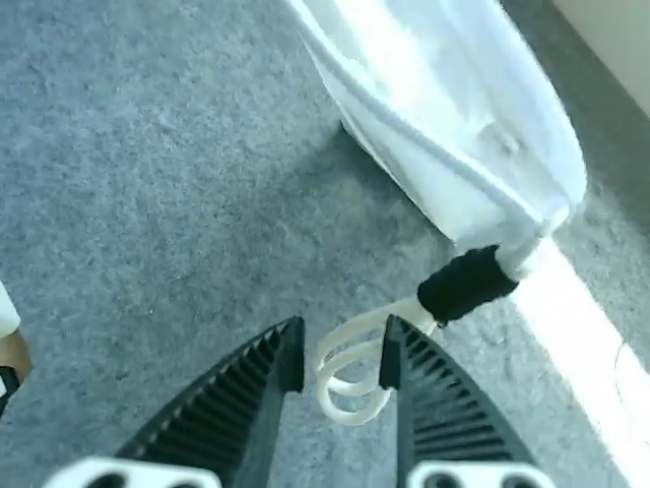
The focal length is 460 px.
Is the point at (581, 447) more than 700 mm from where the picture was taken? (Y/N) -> N.
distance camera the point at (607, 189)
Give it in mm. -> 363 mm.
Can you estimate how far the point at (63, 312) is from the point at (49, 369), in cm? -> 2.8 cm.
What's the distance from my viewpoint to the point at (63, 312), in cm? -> 23.4 cm.
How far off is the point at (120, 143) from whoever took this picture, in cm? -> 27.6 cm.
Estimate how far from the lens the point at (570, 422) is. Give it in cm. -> 28.0 cm.
